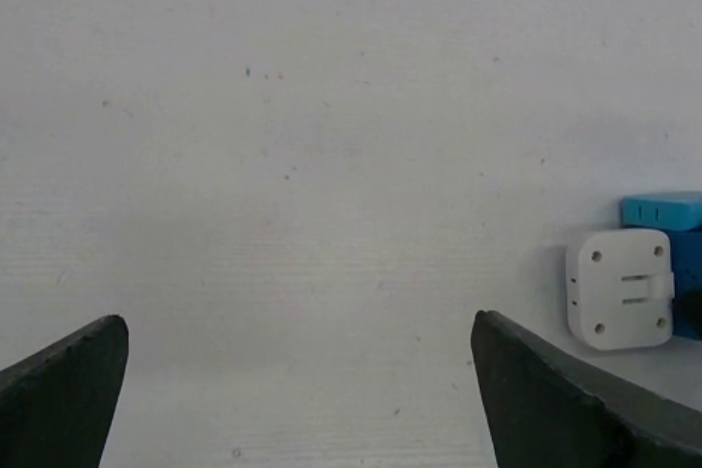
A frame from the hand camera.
1. Is 280 mm of forward travel enough to carry the fingertips beyond the point where they line up with the white plug near (618, 271)?
A: Yes
B: No
A
2. To avoid a collision with the white plug near (618, 271), should the gripper sidestep left or right?
A: left
B: right
A
3. Seen in this image, does the gripper lie left or right of the blue socket block near (667, 211)?
A: right
B: left
B
